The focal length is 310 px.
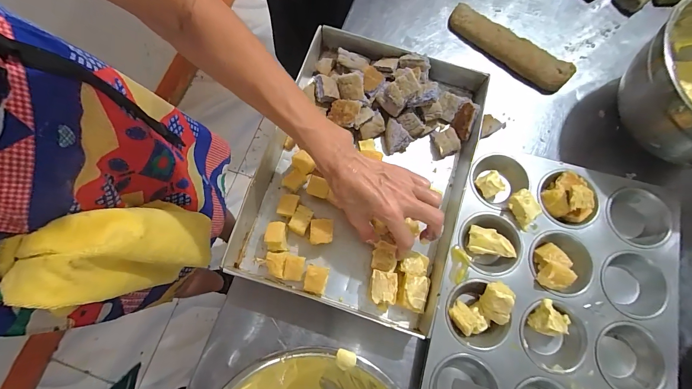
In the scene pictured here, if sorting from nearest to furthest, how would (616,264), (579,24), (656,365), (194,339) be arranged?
1. (656,365)
2. (616,264)
3. (579,24)
4. (194,339)

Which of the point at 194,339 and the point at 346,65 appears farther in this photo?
the point at 194,339

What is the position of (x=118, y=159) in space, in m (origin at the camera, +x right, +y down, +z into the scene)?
(-0.293, -0.045, 0.400)

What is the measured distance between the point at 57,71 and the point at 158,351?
3.266 ft

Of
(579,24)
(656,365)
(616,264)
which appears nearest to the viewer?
(656,365)

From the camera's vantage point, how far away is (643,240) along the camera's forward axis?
37.7 centimetres

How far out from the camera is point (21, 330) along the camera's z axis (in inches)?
15.10

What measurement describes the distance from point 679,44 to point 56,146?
744 mm

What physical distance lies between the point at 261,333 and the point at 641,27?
27.22 inches

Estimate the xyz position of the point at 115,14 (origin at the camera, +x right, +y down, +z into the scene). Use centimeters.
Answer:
(-70.3, -54.9, 94.7)

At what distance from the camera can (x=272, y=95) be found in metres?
0.299

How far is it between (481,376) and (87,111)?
1.687ft

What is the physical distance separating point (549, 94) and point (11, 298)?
0.664 m

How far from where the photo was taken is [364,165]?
1.059 feet

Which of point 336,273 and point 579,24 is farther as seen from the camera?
point 579,24

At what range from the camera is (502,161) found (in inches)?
15.72

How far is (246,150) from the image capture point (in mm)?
1236

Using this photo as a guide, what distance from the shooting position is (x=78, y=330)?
1044 mm

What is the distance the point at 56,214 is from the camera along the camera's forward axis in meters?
0.326

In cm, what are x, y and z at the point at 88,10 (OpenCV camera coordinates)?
(-76.1, -54.6, 92.1)

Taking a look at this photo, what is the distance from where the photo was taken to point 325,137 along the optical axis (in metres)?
0.311

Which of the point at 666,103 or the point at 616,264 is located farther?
the point at 616,264

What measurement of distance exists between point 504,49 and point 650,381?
429 mm
